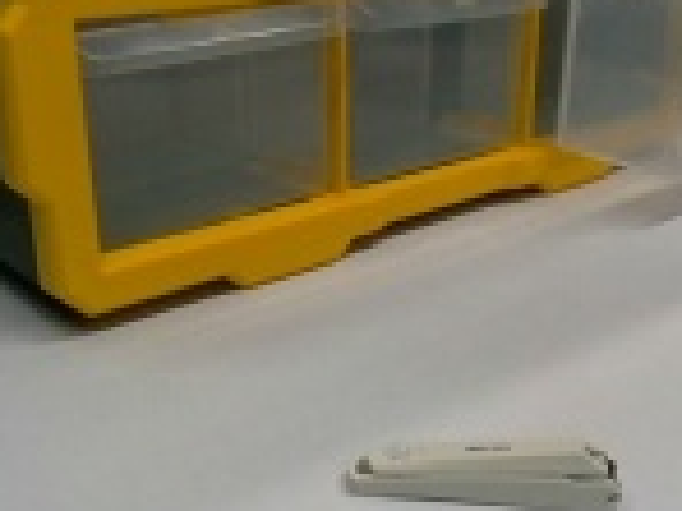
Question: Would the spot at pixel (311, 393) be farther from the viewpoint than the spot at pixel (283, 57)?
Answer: no

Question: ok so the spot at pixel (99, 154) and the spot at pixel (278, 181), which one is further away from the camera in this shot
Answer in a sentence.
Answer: Of the pair the spot at pixel (99, 154) and the spot at pixel (278, 181), the one farther out is the spot at pixel (278, 181).

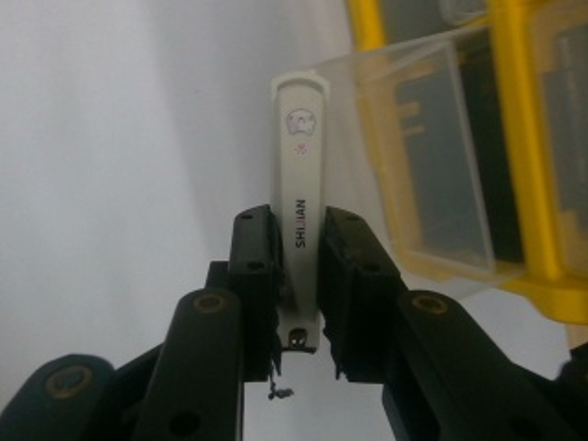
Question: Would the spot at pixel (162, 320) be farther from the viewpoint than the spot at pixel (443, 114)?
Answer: yes

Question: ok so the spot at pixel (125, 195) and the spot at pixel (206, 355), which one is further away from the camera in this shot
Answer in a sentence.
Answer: Of the pair the spot at pixel (125, 195) and the spot at pixel (206, 355), the one farther out is the spot at pixel (125, 195).

